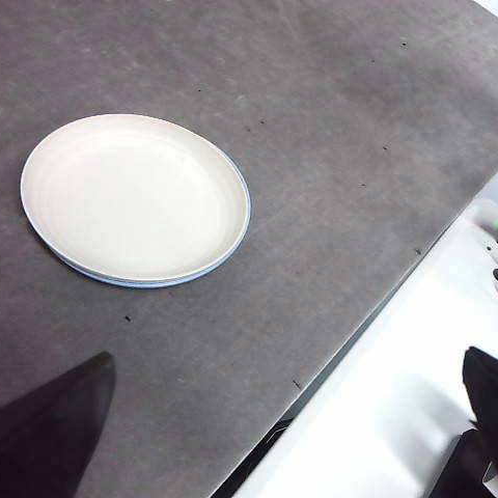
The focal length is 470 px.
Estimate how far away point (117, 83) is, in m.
0.57
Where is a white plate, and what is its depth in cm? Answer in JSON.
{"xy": [133, 198], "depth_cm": 47.9}
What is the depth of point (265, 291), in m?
0.46
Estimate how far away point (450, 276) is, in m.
0.53
